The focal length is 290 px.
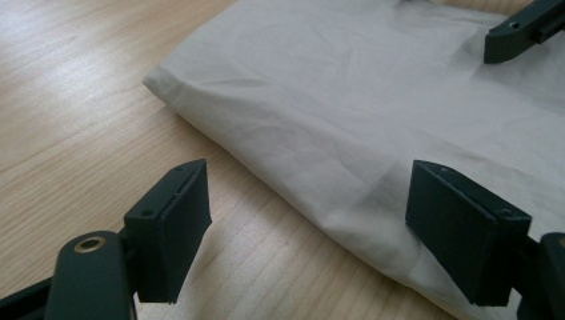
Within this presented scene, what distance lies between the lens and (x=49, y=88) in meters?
0.15

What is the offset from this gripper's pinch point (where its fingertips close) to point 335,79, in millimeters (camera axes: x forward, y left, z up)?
(4, -12, 40)

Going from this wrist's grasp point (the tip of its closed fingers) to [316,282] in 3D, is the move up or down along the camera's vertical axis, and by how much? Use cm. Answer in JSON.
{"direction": "down", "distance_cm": 3.7}

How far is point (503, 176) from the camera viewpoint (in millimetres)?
96

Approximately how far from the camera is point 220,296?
0.334ft

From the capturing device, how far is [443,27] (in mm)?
167

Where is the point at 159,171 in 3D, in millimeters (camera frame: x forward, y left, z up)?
(127, 54, -5)

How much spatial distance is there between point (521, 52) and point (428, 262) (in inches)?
5.28

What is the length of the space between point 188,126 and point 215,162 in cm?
2.7

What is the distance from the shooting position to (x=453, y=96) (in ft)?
0.42

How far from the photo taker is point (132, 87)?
0.521ft

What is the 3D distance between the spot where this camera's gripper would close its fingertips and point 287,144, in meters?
0.02

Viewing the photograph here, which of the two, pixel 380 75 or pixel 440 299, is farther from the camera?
pixel 380 75

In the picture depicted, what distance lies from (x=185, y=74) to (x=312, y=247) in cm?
8.9

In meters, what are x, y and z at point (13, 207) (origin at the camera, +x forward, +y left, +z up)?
(0.115, 0.108, -0.019)

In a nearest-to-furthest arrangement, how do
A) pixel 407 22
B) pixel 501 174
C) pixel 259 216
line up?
pixel 501 174
pixel 259 216
pixel 407 22

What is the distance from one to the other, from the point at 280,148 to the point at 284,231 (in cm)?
3.5

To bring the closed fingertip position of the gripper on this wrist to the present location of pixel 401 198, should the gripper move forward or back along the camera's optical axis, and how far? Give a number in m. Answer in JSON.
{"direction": "back", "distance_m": 0.019}

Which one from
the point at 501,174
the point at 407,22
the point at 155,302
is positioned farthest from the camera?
the point at 407,22

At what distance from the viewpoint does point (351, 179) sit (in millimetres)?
102

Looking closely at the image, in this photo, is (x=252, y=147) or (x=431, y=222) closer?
(x=431, y=222)

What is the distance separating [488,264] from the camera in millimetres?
61

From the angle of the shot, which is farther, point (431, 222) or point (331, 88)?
point (331, 88)

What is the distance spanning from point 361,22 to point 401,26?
0.99 inches

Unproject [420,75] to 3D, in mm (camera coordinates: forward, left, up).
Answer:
(135, -64, 40)

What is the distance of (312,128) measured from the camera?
0.342 ft

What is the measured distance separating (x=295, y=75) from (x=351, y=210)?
54 millimetres
